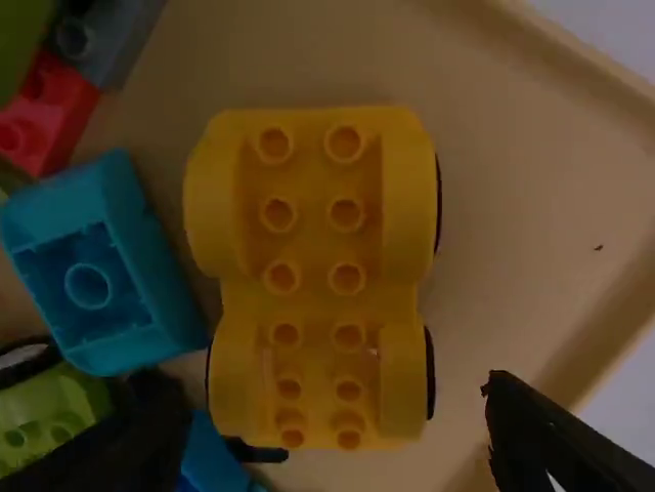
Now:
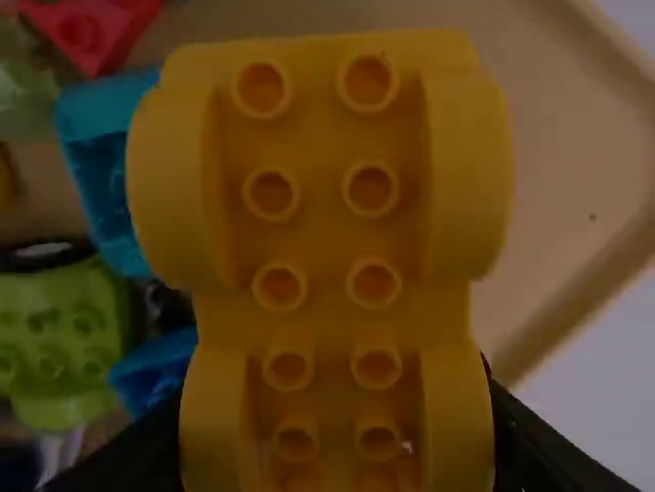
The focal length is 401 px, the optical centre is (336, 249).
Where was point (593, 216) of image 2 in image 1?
[598, 247]
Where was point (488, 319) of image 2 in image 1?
hidden
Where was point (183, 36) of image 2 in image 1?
[124, 120]
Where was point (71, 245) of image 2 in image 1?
[47, 346]
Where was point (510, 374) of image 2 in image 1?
hidden
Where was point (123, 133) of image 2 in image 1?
[68, 236]
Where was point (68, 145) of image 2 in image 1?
[14, 255]
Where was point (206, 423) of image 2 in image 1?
moved
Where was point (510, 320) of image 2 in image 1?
[523, 368]
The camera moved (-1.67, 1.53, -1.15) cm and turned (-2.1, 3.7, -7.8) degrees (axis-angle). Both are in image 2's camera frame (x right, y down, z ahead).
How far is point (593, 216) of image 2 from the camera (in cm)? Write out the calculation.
Same point in image 1: (598, 247)
Lens distortion: small
Corrected for the turn = (598, 247) rotated by (2.1, -3.7, 7.8) degrees = (561, 265)
Parallax in y = 265 - 216 = 49 px
Pixels from centre = 265 - 249 = 16 px
Depth = (focal length · move down - pixels from centre · move ahead) / parallax = (401 · 1.53 - 16 · (-1.15)) / 49 = (613.53 - (-18.4)) / 49 = 631.93 / 49 = 12.9 cm
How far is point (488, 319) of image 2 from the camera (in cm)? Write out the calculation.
Same point in image 1: hidden, so can't triangulate
Depth ≈ 14.7 cm
